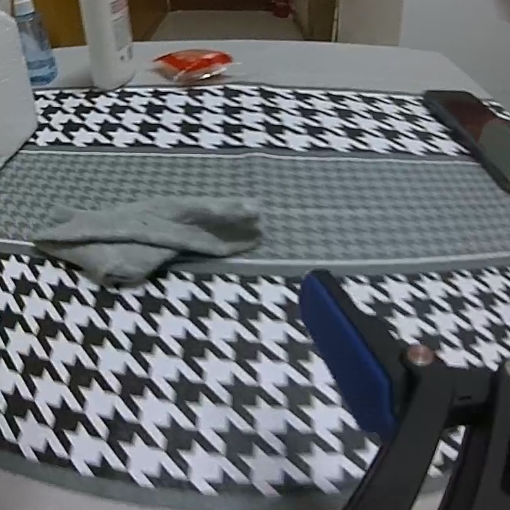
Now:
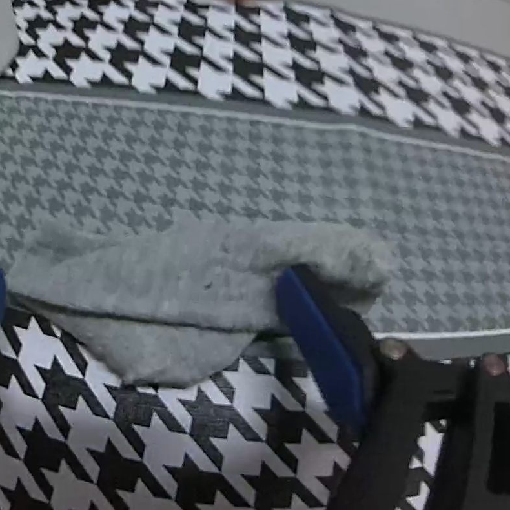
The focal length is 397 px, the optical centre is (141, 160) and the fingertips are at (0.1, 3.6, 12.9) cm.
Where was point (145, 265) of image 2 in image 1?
[109, 215]
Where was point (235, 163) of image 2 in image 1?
[173, 179]
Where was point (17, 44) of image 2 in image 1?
[37, 123]
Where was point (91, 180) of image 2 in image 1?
[85, 193]
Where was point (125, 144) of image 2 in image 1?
[107, 175]
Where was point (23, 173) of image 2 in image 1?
[43, 192]
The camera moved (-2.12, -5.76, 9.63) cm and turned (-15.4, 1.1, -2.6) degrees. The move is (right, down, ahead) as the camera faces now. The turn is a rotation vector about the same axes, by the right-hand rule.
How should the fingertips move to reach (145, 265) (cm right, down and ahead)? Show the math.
In image 1: (109, 215)
Lens distortion: small
Without the rotation = (109, 215) rotated by (15.4, -1.1, 2.6) degrees = (101, 106)
Disparity in y = 106 - 265 = -159 px
Pixels from centre = 106 - 160 = -54 px
Depth = (focal length * move down - pixels from centre * move ahead) / disparity = (397 * (-5.76) - (-54) * 9.63) / (-159) = (-2286.72 - (-520.02)) / (-159) = -1766.7 / (-159) = 11.1 cm
Right of the camera = (x - centre x) * depth / focal length = (145 - 141) * 11.1 / 397 = 0.1 cm
Down from the camera = (y - centre y) * depth / focal length = (265 - 160) * 11.1 / 397 = 2.9 cm
From the fingertips = (right, down, depth) - fingertips = (0.1, 2.9, 11.1) - (0.1, 3.6, 12.9) = (0.0, -0.7, -1.8) cm
Between the fingers? maybe
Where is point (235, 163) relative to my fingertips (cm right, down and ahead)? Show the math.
In image 1: (173, 179)
Lens distortion: small
Without the rotation = (173, 179) rotated by (15.4, -1.1, 2.6) degrees = (168, 72)
Disparity in y = 72 - 163 = -91 px
Pixels from centre = 72 - 160 = -88 px
Depth = (focal length * move down - pixels from centre * move ahead) / disparity = (397 * (-5.76) - (-88) * 9.63) / (-91) = (-2286.72 - (-847.44)) / (-91) = -1439.28 / (-91) = 15.8 cm
Right of the camera = (x - centre x) * depth / focal length = (235 - 141) * 15.8 / 397 = 3.7 cm
Down from the camera = (y - centre y) * depth / focal length = (163 - 160) * 15.8 / 397 = 0.1 cm
From the fingertips = (right, down, depth) - fingertips = (3.7, 0.1, 15.8) - (0.1, 3.6, 12.9) = (3.6, -3.5, 2.9) cm
Between the fingers? no
